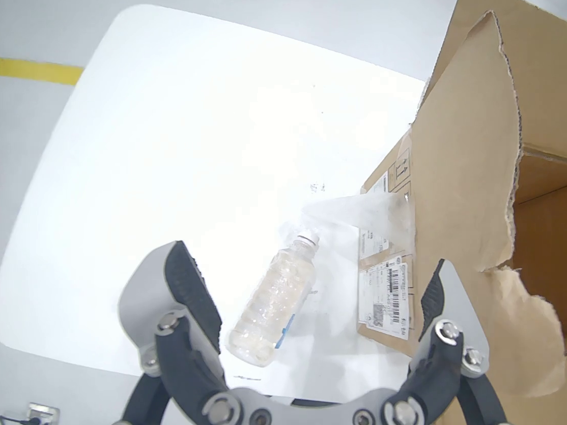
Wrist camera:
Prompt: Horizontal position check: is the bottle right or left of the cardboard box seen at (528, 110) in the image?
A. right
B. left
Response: B.

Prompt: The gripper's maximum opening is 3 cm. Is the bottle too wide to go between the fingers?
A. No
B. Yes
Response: B.

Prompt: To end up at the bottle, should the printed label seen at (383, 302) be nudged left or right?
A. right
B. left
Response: B.

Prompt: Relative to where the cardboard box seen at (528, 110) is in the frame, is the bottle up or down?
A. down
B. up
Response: A.

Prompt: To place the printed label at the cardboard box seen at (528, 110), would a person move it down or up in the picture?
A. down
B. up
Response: B.

